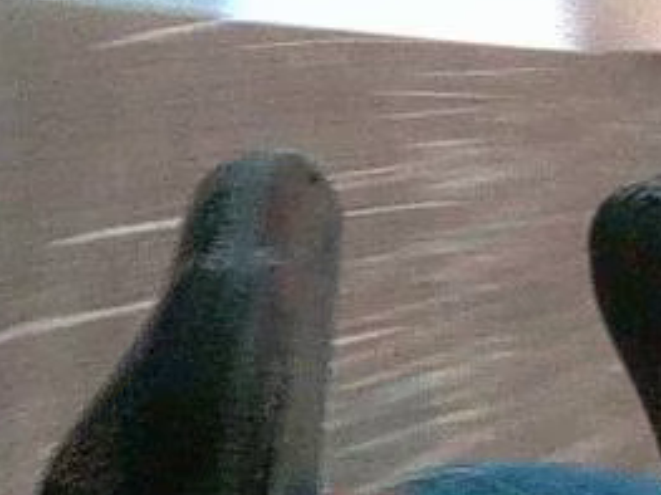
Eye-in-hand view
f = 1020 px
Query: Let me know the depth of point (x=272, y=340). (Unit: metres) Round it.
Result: ~0.07 m
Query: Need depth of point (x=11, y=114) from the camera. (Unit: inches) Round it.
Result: ~9 in
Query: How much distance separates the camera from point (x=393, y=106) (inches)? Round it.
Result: ~13 in
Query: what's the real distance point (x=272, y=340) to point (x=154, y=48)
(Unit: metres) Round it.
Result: ~0.21 m
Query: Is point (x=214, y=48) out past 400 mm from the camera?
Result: no
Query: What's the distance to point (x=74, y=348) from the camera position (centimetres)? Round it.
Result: ~25 cm
